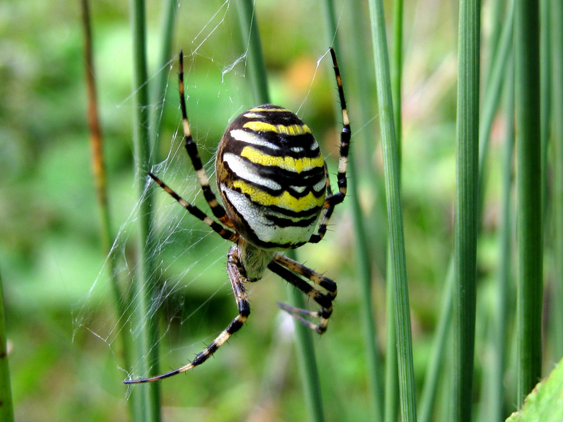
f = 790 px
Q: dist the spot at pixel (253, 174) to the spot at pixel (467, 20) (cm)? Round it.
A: 2 cm.
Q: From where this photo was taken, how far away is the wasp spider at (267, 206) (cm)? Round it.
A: 7 cm.
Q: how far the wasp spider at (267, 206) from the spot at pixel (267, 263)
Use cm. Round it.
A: 2 cm.
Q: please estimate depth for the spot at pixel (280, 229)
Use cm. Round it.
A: 7 cm.
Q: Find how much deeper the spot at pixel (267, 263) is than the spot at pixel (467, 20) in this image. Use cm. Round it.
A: 4 cm.
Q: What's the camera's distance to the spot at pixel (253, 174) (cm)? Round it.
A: 7 cm.
